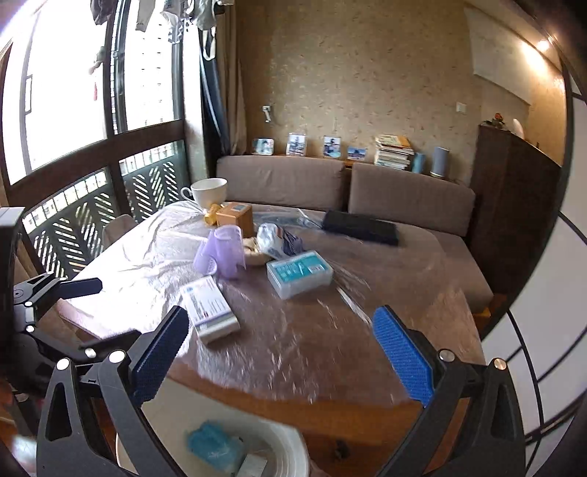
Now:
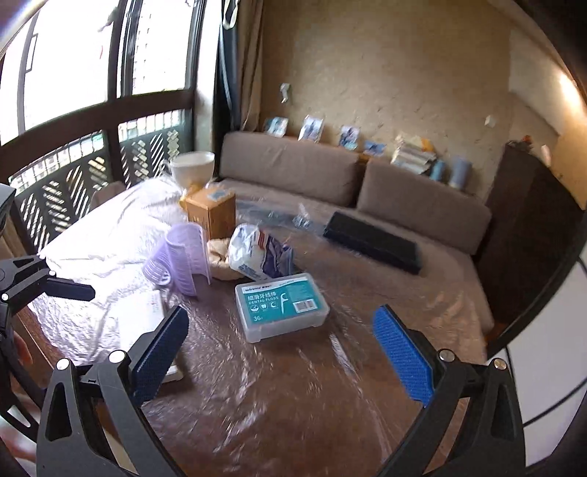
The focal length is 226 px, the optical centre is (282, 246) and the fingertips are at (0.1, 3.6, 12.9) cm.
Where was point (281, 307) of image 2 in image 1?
[301, 271]
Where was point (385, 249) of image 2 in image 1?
[369, 231]
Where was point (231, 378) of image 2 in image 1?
[274, 322]
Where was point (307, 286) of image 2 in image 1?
[315, 258]
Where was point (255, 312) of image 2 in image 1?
[284, 276]
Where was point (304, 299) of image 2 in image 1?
[315, 265]
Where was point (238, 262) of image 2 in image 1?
[267, 247]
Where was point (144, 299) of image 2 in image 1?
[200, 283]
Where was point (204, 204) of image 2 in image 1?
[232, 214]
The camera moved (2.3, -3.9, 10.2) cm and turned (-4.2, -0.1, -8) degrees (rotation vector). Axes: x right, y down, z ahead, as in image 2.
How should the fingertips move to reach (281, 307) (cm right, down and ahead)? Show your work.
Match in image 1: (301, 271)
Lens distortion: small
Without the rotation = (301, 271) rotated by (4.2, 0.1, 8) degrees = (299, 257)
Disparity in y = 257 - 307 = -50 px
Pixels from centre = 257 - 246 = 11 px
Depth = (focal length * move down - pixels from centre * move ahead) / disparity = (226 * (-3.9) - 11 * 10.2) / (-50) = (-881.4 - 112.2) / (-50) = -993.6 / (-50) = 19.9 cm
Right of the camera ~ 0.0 cm
Down from the camera ~ 5.5 cm
From the fingertips = (right, down, depth) - fingertips = (0.0, 5.5, 19.9) - (0.1, 3.6, 12.9) = (-0.1, 1.9, 7.0) cm
Between the fingers? no
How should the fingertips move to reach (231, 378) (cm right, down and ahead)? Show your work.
Match in image 1: (274, 322)
Lens distortion: too large to triangulate
Depth ~ 16.0 cm
Right of the camera ~ -4.1 cm
Down from the camera ~ 10.8 cm
From the fingertips = (right, down, depth) - fingertips = (-4.1, 10.8, 16.0) - (0.1, 3.6, 12.9) = (-4.2, 7.2, 3.1) cm
Between the fingers? no
